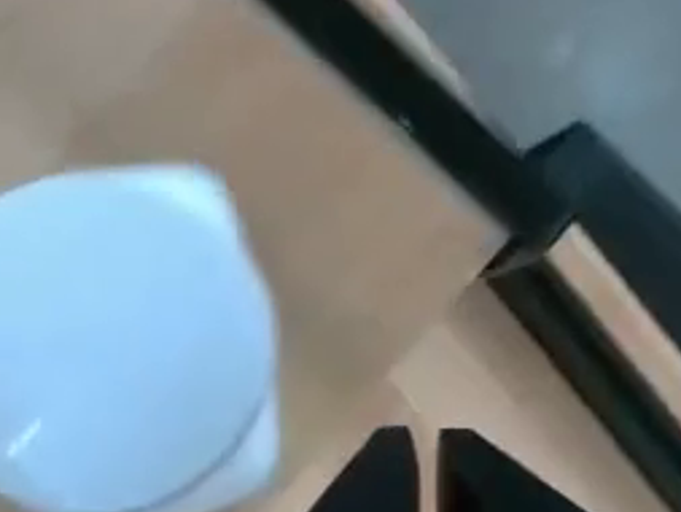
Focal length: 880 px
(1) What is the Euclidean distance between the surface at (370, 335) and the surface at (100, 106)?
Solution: Around 73mm
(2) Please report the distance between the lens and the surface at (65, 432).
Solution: Around 105mm
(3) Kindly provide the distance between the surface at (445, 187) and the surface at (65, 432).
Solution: Around 109mm
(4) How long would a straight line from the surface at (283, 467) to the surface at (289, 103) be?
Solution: Around 77mm
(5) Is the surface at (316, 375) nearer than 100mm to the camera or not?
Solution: No
